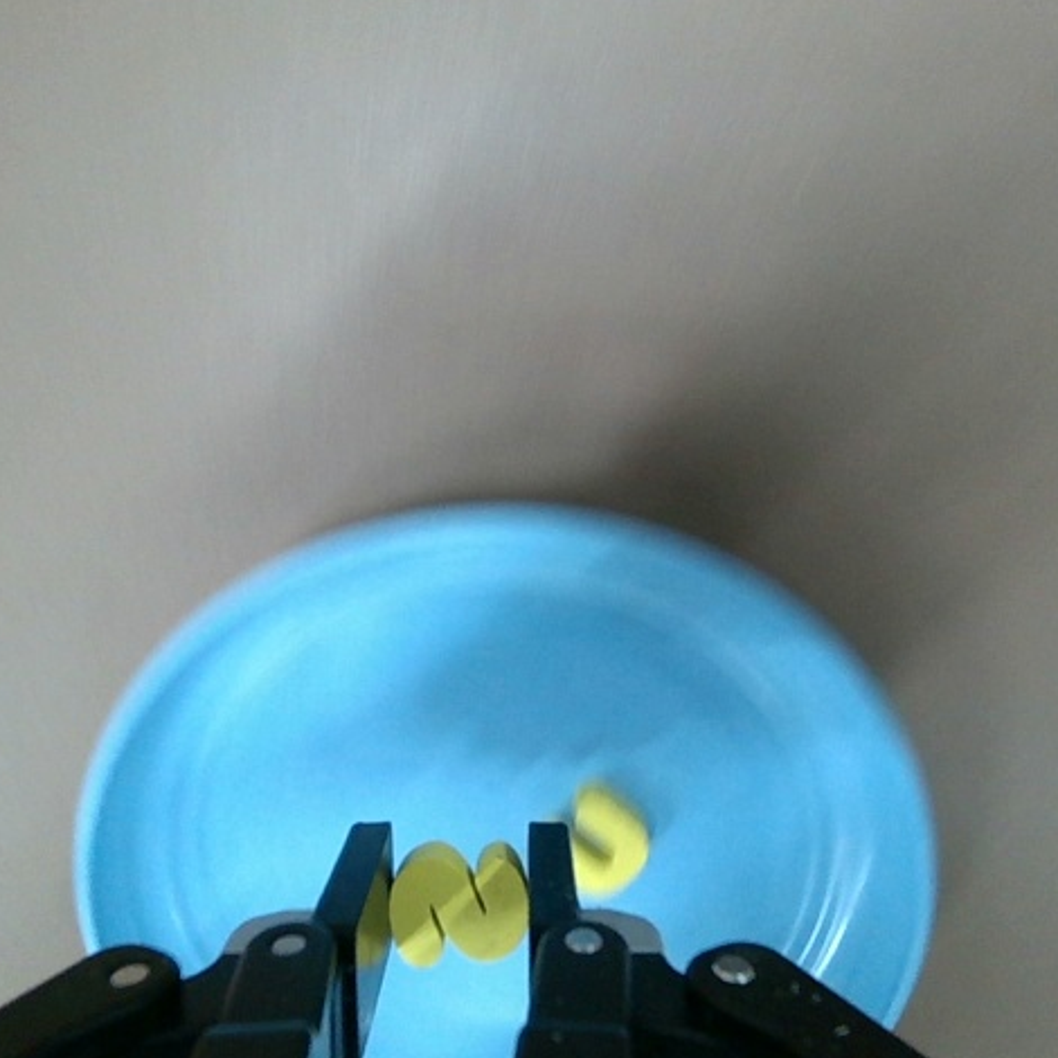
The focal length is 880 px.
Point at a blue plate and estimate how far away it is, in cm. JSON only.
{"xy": [431, 669], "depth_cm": 20.1}
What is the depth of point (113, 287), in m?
0.183
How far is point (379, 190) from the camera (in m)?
0.177
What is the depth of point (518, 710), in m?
0.204
